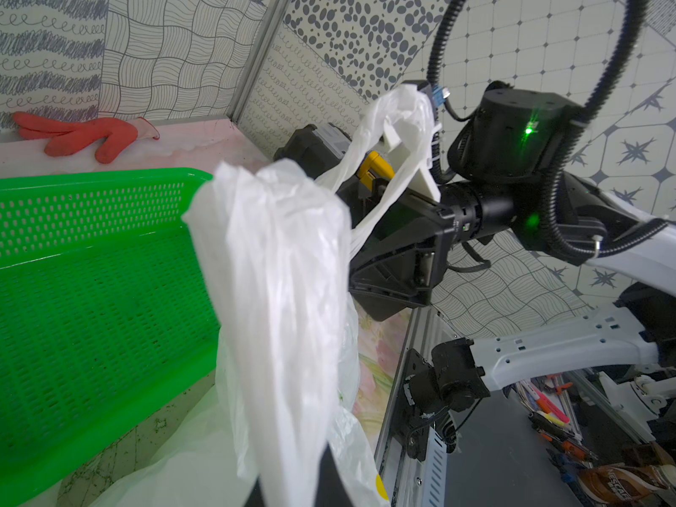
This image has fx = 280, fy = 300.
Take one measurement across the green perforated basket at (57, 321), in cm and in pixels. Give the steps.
True size: about 27.4 cm
Edge pixels: (46, 176), (63, 477)
Size in the image = sqrt((63 - 46)^2 + (477 - 176)^2) = 301 px
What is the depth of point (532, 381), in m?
0.807
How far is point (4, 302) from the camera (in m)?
0.307
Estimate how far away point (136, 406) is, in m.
0.242
